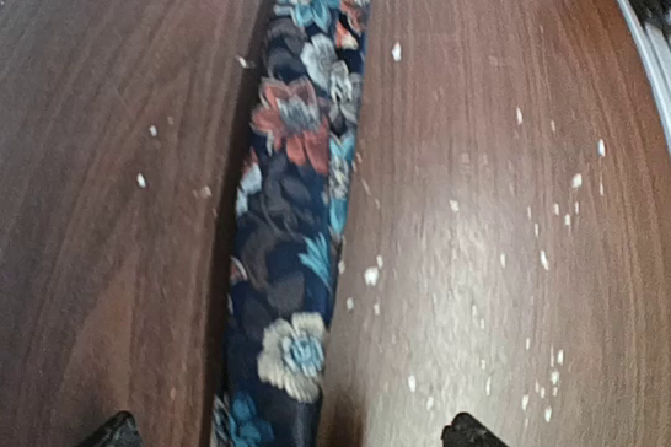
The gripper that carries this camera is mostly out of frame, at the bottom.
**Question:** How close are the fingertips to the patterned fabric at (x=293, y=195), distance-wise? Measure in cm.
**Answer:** My estimate: 7.2 cm.

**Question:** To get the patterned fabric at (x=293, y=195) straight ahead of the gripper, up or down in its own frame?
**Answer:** You'd move up.

